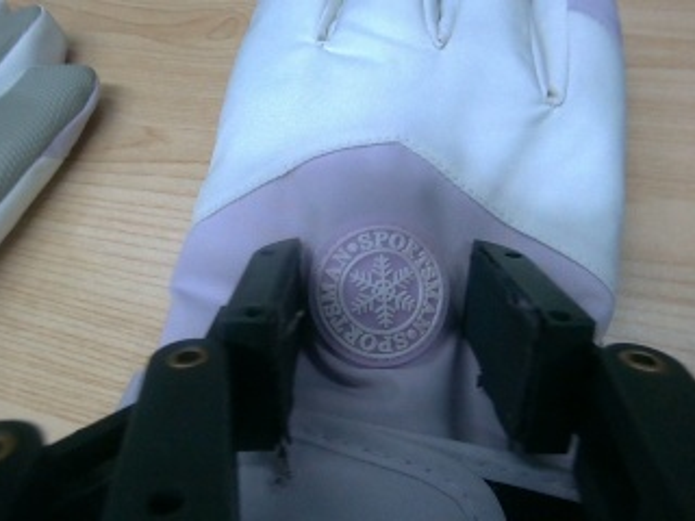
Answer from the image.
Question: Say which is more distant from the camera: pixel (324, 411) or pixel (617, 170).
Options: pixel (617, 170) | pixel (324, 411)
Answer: pixel (617, 170)

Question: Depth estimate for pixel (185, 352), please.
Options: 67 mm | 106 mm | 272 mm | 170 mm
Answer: 67 mm

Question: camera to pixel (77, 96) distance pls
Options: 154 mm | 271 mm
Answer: 154 mm

